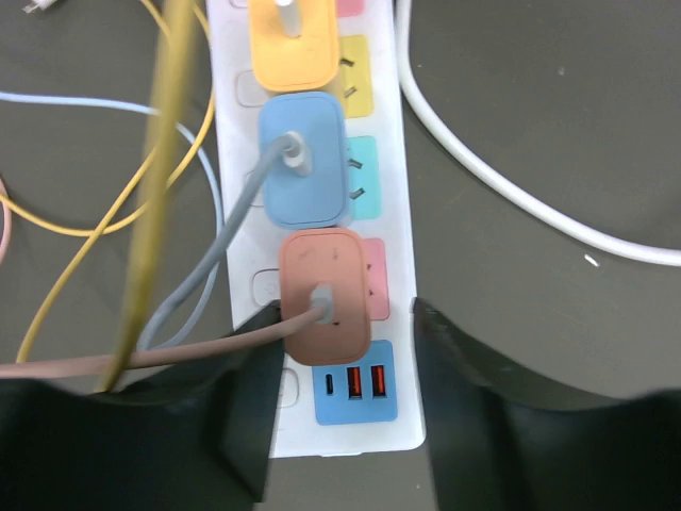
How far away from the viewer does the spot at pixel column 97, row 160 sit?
Estimated at 0.206m.
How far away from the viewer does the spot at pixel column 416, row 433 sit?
Estimated at 0.168m.
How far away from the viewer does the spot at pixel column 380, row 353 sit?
Estimated at 0.167m.
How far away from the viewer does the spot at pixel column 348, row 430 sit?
Estimated at 0.170m.
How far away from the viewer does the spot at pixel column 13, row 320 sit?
Estimated at 0.210m.
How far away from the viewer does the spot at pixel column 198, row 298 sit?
Estimated at 0.204m.
